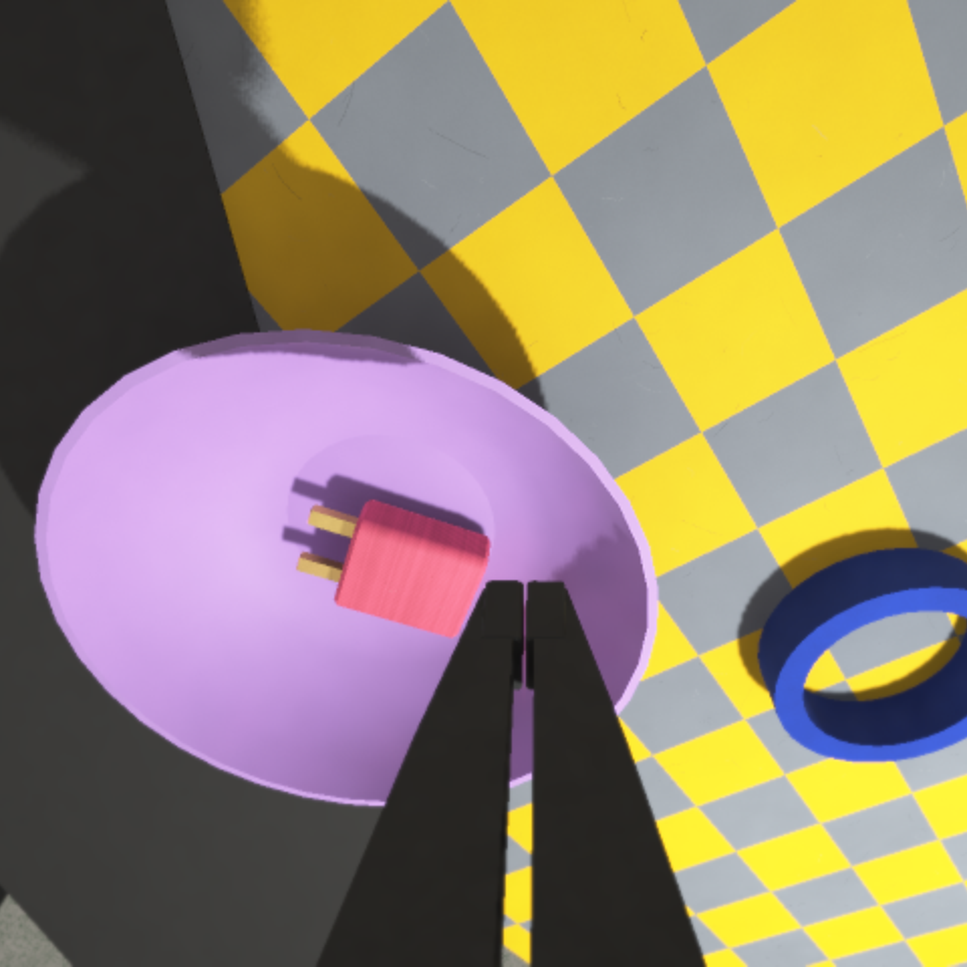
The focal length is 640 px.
Going by the hand-eye camera, the hand must shift toward the roll of tape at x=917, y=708 down.
Going by the hand-eye camera, the hand must shift toward the point at x=277, y=762 down.
The roll of tape appears at a camera distance of 283 mm.
